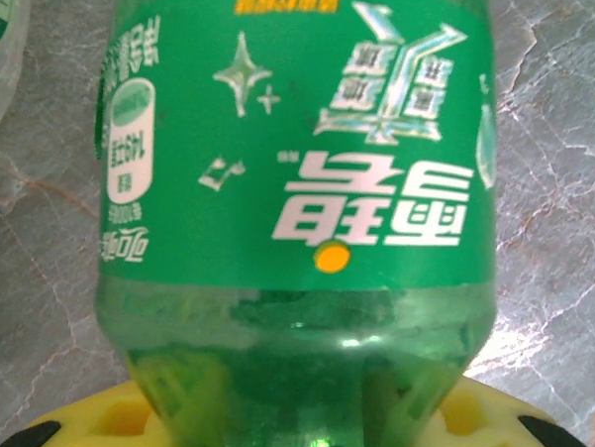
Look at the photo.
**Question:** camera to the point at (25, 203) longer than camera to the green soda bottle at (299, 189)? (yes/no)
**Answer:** yes

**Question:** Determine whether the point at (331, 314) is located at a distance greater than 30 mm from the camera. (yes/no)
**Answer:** yes

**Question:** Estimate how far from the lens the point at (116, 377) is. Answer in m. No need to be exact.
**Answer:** approximately 0.10 m

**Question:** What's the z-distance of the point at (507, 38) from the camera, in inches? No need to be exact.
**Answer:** approximately 4 in

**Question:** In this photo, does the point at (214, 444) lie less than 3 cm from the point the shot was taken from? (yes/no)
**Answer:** no

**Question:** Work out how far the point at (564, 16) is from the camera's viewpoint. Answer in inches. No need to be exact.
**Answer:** approximately 4 in

